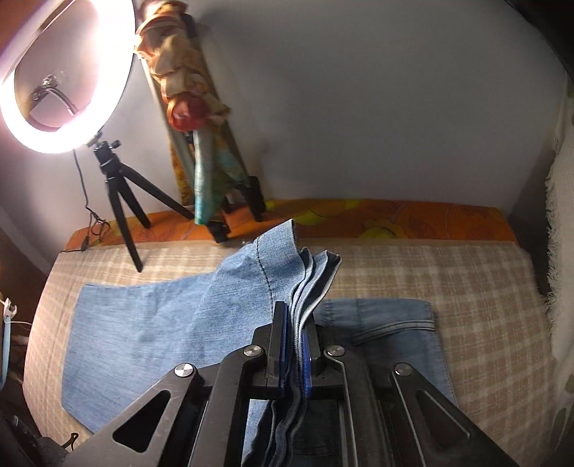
[INFO] the black tripod camera range: 25 cm
